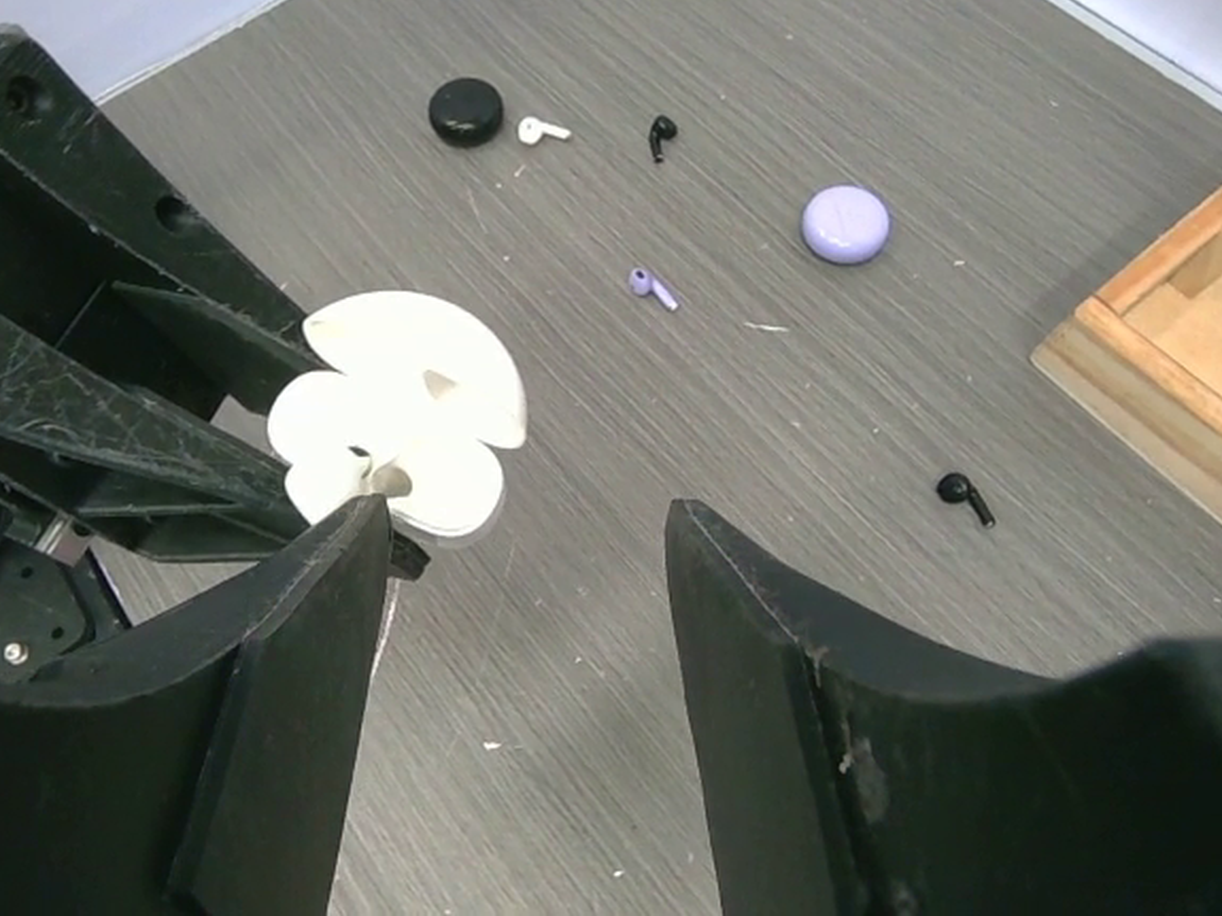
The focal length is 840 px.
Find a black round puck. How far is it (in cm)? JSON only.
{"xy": [466, 107], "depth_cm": 53.5}
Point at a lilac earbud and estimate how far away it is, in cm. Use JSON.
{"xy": [645, 283], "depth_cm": 48.3}
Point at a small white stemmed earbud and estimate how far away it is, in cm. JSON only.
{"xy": [532, 130], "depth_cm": 54.0}
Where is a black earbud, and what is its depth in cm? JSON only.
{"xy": [664, 130], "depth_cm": 53.3}
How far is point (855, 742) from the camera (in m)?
0.063
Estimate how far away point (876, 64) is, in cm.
55.1
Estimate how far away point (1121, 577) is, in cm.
40.7
